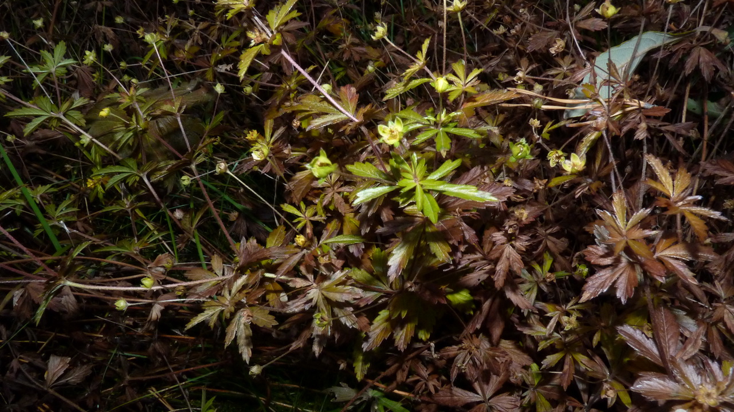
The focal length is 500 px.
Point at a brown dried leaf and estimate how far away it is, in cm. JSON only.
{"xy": [665, 333], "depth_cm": 15.7}
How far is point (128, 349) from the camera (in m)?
0.26
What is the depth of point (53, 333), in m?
0.25
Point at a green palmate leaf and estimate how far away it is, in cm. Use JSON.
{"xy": [459, 190], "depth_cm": 14.0}
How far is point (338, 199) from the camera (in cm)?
19.6
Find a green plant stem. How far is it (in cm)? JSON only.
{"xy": [143, 288], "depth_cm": 18.0}
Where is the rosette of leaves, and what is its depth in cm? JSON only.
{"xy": [415, 185], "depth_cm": 14.4}
